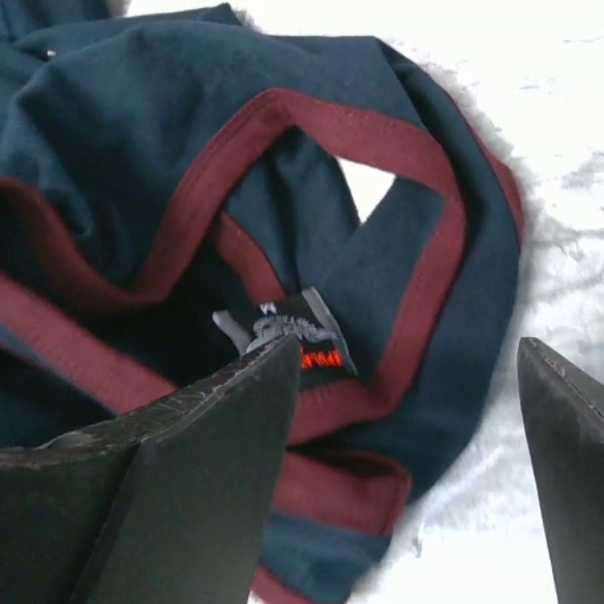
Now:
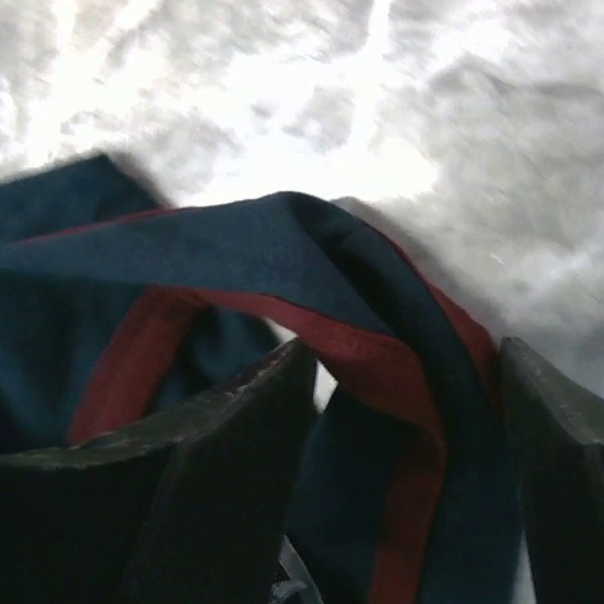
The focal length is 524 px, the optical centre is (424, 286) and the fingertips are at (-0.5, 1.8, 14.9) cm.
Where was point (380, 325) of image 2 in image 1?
[429, 128]
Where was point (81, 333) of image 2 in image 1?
[204, 112]
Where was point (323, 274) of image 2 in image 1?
[392, 87]
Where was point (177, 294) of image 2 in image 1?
[278, 105]
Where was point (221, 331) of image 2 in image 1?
[297, 154]
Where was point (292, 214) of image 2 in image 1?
[375, 54]
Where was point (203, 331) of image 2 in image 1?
[286, 149]
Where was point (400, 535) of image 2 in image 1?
[421, 293]
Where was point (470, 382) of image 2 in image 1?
[498, 201]
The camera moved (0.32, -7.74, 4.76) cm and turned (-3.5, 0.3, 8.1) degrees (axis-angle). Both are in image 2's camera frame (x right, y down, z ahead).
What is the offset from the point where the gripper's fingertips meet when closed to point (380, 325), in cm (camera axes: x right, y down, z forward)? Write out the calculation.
Same point in image 1: (429, 128)
Lens distortion: small
Without the rotation = (429, 128) rotated by (3.5, -0.3, -8.1) degrees = (401, 94)
Parallax in y = 94 - 325 = -231 px
Pixels from centre = 94 - 286 = -192 px
Depth = (focal length × move down - pixels from centre × move ahead) / parallax = (524 × (-7.74) - (-192) × 4.76) / (-231) = (-4055.76 - (-913.92)) / (-231) = -3141.84 / (-231) = 13.6 cm
Right of the camera = (x - centre x) × depth / focal length = (380 - 424) × 13.6 / 524 = -1.1 cm
Down from the camera = (y - centre y) × depth / focal length = (325 - 286) × 13.6 / 524 = 1.0 cm
From the fingertips = (right, down, depth) - fingertips = (-1.1, 1.0, 13.6) - (-0.5, 1.8, 14.9) = (-0.6, -0.8, -1.3) cm
Between the fingers? maybe
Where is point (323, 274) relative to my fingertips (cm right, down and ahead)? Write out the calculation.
Same point in image 1: (392, 87)
Lens distortion: small
Without the rotation = (392, 87) rotated by (3.5, -0.3, -8.1) degrees = (358, 56)
Parallax in y = 56 - 274 = -218 px
Pixels from centre = 56 - 286 = -230 px
Depth = (focal length × move down - pixels from centre × move ahead) / parallax = (524 × (-7.74) - (-230) × 4.76) / (-218) = (-4055.76 - (-1094.8)) / (-218) = -2960.96 / (-218) = 13.6 cm
Right of the camera = (x - centre x) × depth / focal length = (323 - 424) × 13.6 / 524 = -2.6 cm
Down from the camera = (y - centre y) × depth / focal length = (274 - 286) × 13.6 / 524 = -0.3 cm
From the fingertips = (right, down, depth) - fingertips = (-2.6, -0.3, 13.6) - (-0.5, 1.8, 14.9) = (-2.1, -2.1, -1.3) cm
Between the fingers? no
